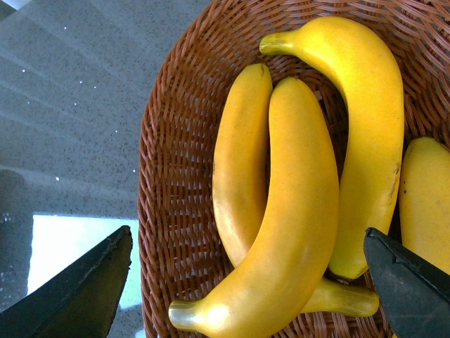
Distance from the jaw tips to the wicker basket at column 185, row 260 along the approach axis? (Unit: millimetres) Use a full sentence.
Along where the gripper points, the separation between its tips and the wicker basket is 75 mm.
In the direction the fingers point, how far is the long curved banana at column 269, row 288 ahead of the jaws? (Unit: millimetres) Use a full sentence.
To be level with the long curved banana at column 269, row 288, the gripper must still advance 19 mm.
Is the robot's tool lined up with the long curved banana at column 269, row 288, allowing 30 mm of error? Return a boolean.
false
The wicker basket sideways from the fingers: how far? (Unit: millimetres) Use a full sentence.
The side offset from the fingertips to the wicker basket works out to 39 mm to the left.
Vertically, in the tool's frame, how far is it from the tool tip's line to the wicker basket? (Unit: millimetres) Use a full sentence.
For the arm to point straight at the wicker basket, its up/down shift in the gripper's own frame is 96 mm down.
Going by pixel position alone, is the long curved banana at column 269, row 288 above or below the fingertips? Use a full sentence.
The long curved banana at column 269, row 288 appears below the fingertips in the image.
